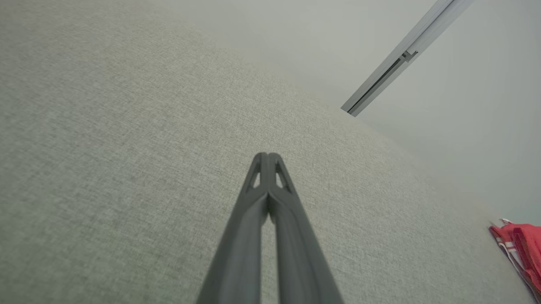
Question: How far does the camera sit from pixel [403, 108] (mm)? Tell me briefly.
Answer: I'd say 687 millimetres.

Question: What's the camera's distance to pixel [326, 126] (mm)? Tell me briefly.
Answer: 312 millimetres.

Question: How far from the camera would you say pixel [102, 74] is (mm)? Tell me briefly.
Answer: About 183 millimetres.

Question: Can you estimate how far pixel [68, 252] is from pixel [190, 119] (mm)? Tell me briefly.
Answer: Approximately 123 millimetres.

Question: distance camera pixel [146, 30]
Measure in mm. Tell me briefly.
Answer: Looks like 264 millimetres.

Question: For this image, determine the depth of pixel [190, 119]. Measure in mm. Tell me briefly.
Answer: It's 195 millimetres away.

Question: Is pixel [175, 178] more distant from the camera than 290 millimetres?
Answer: nope

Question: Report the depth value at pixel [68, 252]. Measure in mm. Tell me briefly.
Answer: It's 106 millimetres away.

